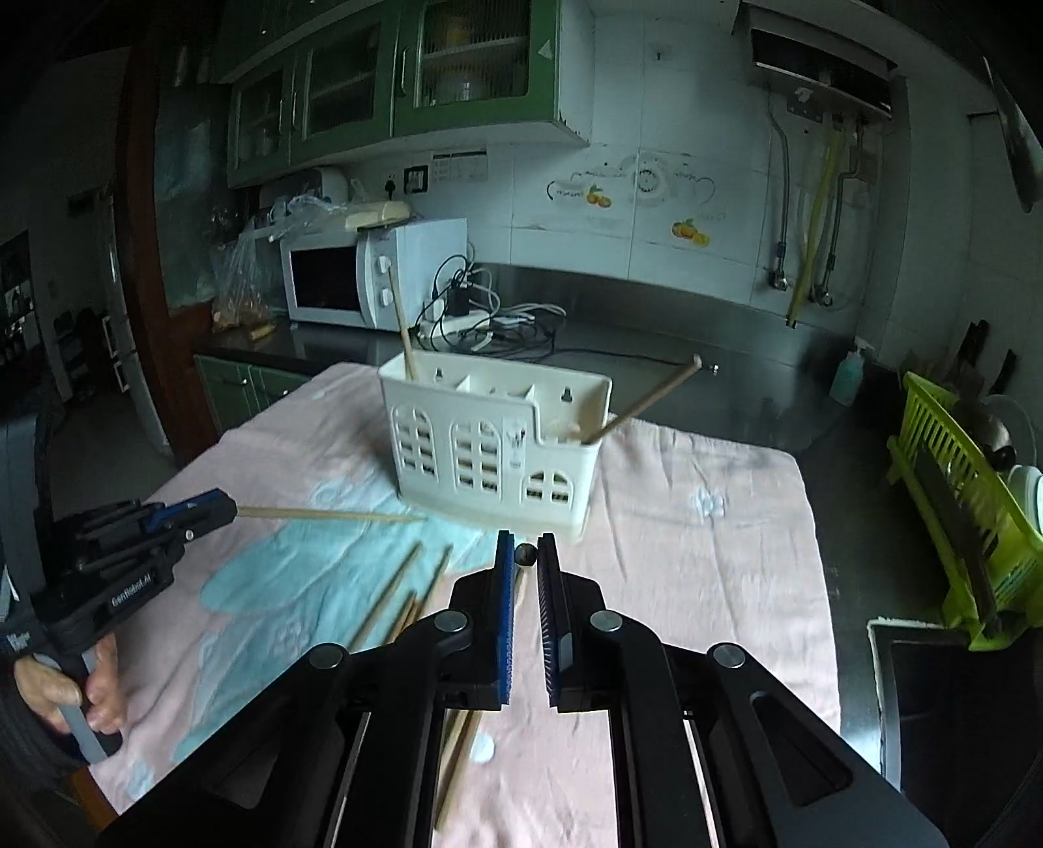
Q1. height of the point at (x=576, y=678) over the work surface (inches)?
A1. 8.2 in

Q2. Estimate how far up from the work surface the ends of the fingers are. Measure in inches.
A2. 7.2 in

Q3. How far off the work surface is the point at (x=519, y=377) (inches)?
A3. 5.3 in

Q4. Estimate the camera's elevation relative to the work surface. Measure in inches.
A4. 11.2 in

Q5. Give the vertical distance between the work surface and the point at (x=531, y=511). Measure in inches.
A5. 1.5 in

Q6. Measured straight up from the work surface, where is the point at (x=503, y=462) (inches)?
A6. 3.4 in

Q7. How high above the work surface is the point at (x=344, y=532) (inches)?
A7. 0.0 in

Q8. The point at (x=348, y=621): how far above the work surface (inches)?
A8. 0.0 in

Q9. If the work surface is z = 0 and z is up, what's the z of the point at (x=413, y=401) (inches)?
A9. 5.0 in

